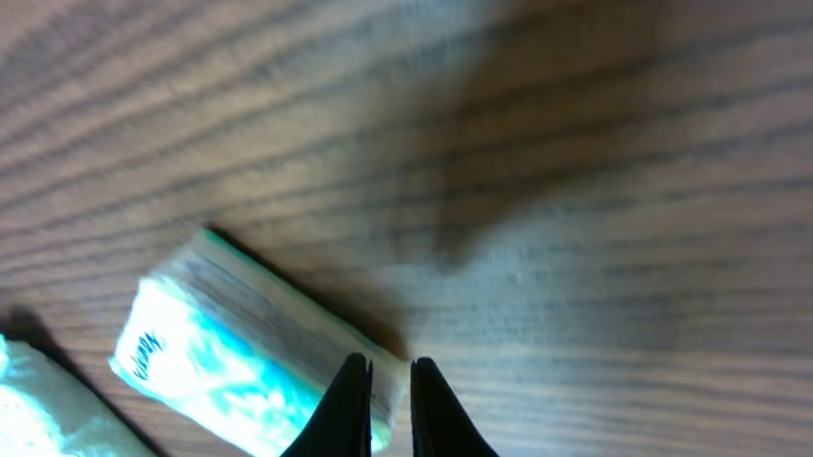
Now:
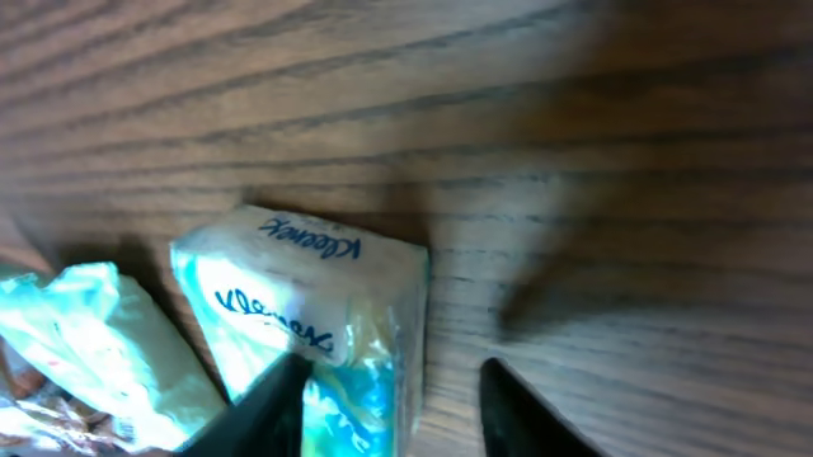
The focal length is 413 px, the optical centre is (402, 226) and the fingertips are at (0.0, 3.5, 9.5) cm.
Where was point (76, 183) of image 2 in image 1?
out of view
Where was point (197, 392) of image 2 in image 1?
[103, 431]
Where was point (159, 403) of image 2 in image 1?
[64, 445]
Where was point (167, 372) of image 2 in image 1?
[69, 417]
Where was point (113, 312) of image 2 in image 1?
[6, 373]
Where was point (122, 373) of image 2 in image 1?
[23, 425]
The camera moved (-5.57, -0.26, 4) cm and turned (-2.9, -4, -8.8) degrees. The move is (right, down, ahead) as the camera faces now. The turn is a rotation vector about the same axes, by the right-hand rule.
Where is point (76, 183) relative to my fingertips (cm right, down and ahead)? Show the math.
Match in image 1: out of view, so can't triangulate
Estimated depth ~ 13.2 cm
Right of the camera ~ -10.6 cm
Down from the camera ~ -1.4 cm
Offset = (right, down, depth) - fingertips = (-10.6, -1.4, 13.2) - (0.0, 3.5, 9.5) = (-10.6, -4.9, 3.7) cm
If I closed now, would that point be between the fingertips? no
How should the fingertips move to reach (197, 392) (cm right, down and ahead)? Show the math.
Match in image 1: (103, 431)
Lens distortion: small
Corrected for the turn = (103, 431) rotated by (2.9, 4, 8.8) degrees = (126, 354)
Parallax in x = 126 - 197 = -71 px
Pixels from centre = 126 - 402 = -276 px
Depth = (focal length * move right - pixels from centre * move ahead) / parallax = (413 * (-5.57) - (-276) * 4) / (-71) = (-2300.41 - (-1104)) / (-71) = -1196.41 / (-71) = 16.9 cm
Right of the camera ~ -8.5 cm
Down from the camera ~ 6.9 cm
Offset = (right, down, depth) - fingertips = (-8.5, 6.9, 16.9) - (0.0, 3.5, 9.5) = (-8.5, 3.4, 7.4) cm
If I closed now, would that point be between the fingertips? no
